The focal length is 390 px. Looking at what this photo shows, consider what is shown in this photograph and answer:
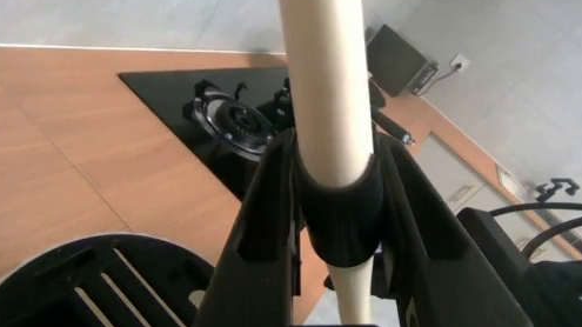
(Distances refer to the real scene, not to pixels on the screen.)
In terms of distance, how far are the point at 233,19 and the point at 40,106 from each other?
58.0 centimetres

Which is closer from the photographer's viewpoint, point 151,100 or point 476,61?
point 151,100

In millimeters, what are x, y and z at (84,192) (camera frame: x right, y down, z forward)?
(-241, 34, 455)

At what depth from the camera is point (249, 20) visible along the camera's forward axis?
1.032 meters

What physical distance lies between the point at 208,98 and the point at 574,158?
5.891 ft

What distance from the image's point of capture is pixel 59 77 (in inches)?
22.62

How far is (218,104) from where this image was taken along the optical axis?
29.16 inches

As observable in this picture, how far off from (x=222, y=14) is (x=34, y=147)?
59.7 cm

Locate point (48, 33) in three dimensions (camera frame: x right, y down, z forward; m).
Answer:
(-0.380, -0.205, 0.611)

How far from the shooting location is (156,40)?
2.689 feet

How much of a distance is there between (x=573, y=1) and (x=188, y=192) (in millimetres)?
1918

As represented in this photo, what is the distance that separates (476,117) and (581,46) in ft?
1.737

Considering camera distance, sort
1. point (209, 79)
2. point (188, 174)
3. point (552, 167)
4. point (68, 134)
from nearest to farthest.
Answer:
1. point (68, 134)
2. point (188, 174)
3. point (209, 79)
4. point (552, 167)

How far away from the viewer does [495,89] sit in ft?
5.969

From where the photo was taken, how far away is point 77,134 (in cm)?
51.5

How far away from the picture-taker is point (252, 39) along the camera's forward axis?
3.646 feet

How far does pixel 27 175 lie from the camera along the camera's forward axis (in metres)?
0.424

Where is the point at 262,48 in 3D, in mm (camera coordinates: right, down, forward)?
(-84, -359, 1198)

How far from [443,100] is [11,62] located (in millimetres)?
1844

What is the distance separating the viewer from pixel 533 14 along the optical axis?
1695mm

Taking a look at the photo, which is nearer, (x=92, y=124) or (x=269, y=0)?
(x=92, y=124)

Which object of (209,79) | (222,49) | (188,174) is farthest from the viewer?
(222,49)
